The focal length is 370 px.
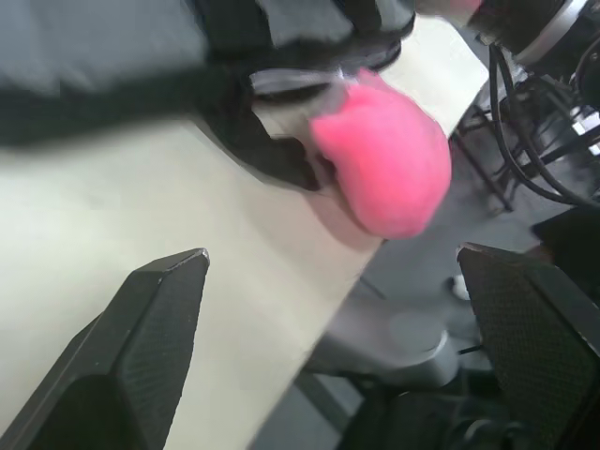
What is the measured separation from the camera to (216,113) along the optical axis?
17.9 cm

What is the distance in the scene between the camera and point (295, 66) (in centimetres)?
21.4

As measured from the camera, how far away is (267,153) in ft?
0.62

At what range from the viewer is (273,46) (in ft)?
0.61

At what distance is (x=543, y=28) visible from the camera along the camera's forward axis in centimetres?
22.6

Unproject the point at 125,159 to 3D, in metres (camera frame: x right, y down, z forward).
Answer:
(-0.069, -0.025, 0.146)

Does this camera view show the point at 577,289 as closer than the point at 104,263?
Yes

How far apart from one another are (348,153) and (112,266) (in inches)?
4.73

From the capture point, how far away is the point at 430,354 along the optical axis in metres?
0.41

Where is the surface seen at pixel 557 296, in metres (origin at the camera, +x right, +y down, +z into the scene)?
(0.046, 0.013, 0.066)

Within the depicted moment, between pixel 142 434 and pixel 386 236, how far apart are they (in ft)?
0.55

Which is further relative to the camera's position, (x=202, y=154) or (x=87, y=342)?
(x=202, y=154)

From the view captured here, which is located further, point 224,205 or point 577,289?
point 224,205

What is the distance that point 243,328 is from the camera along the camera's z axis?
0.14 meters

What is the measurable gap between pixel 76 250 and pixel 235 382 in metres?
0.07

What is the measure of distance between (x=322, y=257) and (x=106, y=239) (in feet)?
0.33

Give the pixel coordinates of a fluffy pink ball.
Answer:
(385, 164)

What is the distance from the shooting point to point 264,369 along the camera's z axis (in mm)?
140
